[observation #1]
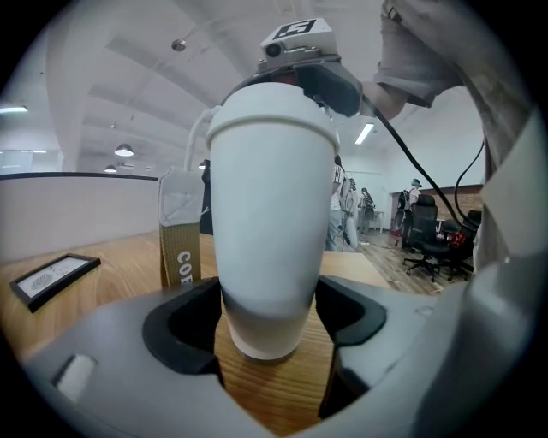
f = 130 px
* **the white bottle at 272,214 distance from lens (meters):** 0.051
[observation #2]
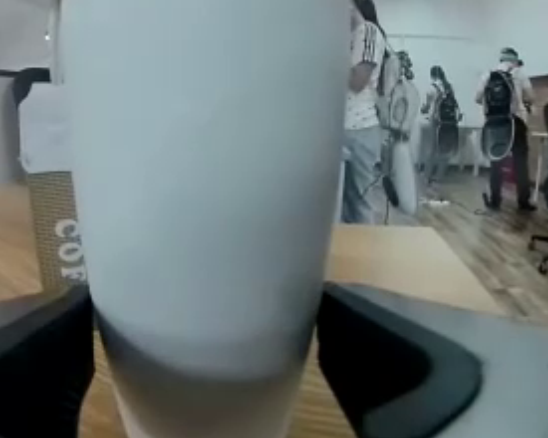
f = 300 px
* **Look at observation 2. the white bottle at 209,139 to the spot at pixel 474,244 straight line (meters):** 2.692
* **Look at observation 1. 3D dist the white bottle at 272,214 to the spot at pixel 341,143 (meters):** 5.856
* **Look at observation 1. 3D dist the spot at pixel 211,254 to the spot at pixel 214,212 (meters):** 0.297
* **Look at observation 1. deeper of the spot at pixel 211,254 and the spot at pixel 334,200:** spot at pixel 334,200
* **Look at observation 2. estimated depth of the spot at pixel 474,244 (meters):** 2.237
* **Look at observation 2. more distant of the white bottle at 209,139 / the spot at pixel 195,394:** spot at pixel 195,394
